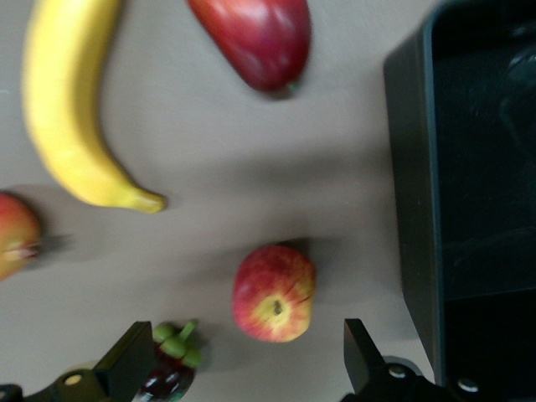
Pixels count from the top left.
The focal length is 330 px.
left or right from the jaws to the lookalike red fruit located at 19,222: left
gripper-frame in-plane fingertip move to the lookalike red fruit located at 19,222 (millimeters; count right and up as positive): [-194, 39]
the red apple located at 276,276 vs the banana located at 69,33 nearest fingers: red apple
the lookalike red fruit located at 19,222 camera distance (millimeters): 261
